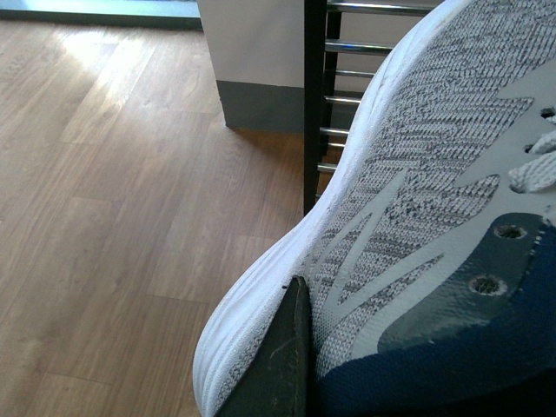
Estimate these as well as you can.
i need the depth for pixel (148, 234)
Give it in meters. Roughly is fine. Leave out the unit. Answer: 0.72
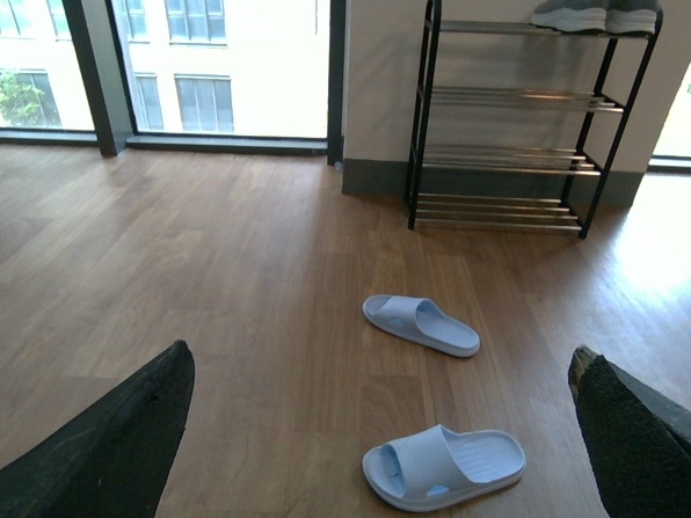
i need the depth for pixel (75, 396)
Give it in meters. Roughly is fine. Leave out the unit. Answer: 0.73
